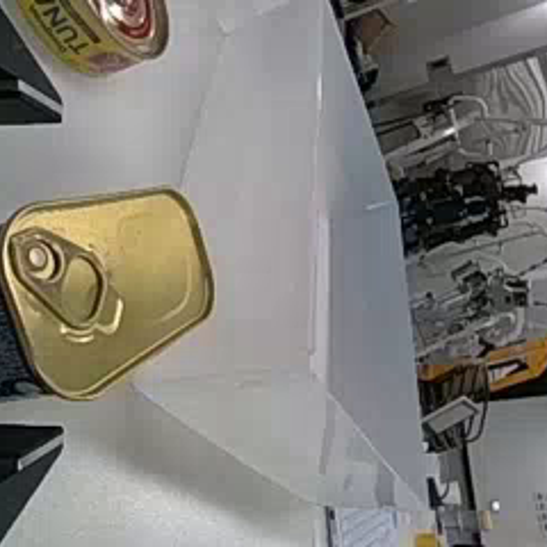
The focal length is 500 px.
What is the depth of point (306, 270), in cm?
20.9
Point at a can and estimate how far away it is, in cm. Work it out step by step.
Pixel: (39, 304)
Opposite edges: (21, 211), (97, 392)
Size in pixels = sqrt((97 - 21)^2 + (392 - 211)^2) = 196 px
True size ≈ 5.4 cm
Depth = focal length * true size / size in pixels = 500 * 5.4 / 196 = 13.8 cm
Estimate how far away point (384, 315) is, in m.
0.490
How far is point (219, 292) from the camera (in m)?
0.228
